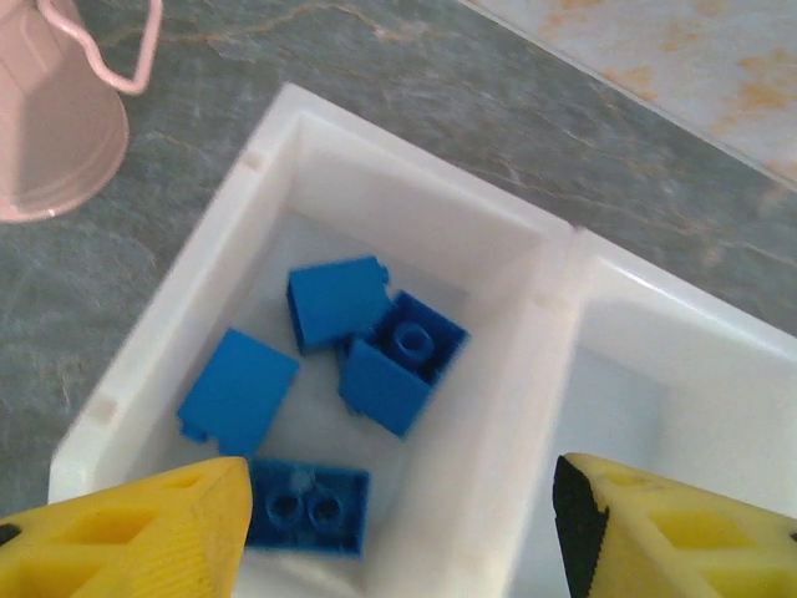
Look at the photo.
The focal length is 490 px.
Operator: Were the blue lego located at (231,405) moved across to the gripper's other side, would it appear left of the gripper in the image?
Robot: no
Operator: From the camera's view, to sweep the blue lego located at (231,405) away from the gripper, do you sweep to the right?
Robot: no
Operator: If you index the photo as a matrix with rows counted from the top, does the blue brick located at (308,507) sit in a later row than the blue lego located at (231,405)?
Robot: yes
